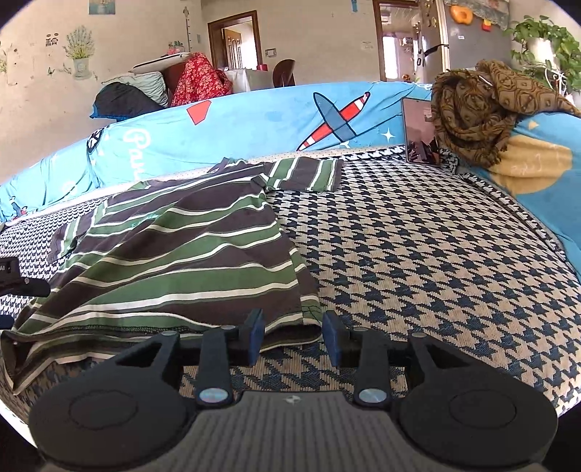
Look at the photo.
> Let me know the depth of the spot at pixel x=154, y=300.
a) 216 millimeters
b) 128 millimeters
a
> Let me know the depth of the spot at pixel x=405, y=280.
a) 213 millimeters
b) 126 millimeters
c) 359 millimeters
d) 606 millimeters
a
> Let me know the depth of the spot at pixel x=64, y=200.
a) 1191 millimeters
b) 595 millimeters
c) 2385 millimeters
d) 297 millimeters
b
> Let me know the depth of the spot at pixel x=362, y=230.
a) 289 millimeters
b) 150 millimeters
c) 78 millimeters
a
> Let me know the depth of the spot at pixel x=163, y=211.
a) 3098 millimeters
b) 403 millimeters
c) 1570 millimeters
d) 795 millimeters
b
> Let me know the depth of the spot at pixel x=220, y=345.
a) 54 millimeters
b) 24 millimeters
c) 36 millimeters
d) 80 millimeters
d
